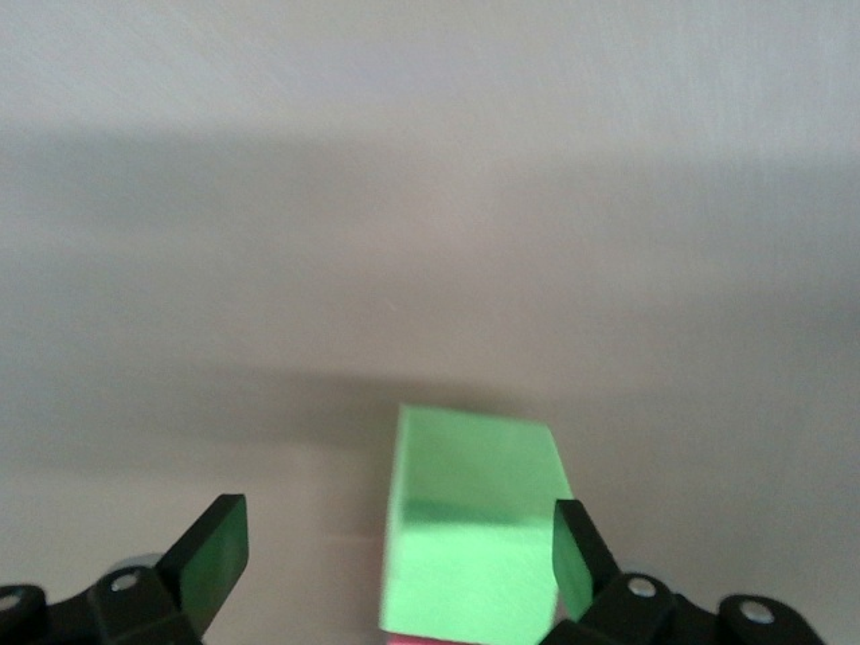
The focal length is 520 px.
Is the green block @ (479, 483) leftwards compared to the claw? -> No
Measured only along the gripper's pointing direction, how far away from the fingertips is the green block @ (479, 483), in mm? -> Estimated 5 millimetres.
